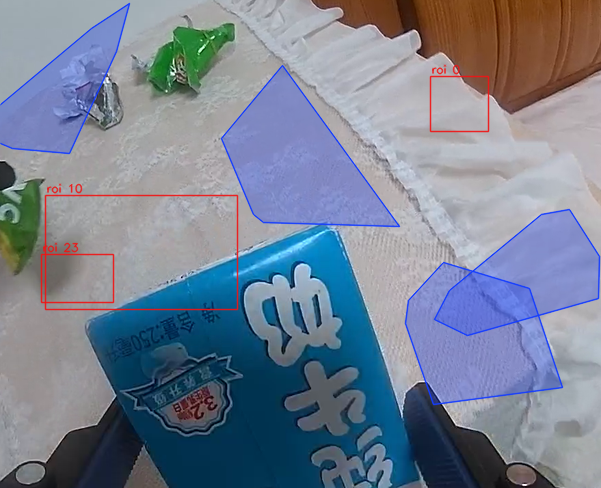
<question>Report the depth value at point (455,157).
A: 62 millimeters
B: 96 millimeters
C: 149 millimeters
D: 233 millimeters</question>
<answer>D</answer>
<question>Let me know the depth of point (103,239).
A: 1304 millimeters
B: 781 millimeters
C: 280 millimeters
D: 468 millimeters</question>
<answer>C</answer>
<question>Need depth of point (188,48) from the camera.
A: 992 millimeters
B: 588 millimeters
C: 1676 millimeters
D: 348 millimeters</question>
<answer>D</answer>
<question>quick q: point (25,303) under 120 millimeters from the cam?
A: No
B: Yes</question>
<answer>A</answer>
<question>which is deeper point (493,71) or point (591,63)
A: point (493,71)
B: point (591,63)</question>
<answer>B</answer>
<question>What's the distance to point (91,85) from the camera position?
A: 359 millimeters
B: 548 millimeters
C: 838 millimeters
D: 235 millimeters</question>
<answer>A</answer>
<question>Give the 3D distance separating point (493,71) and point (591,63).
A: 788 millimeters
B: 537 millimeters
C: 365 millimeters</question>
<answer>C</answer>
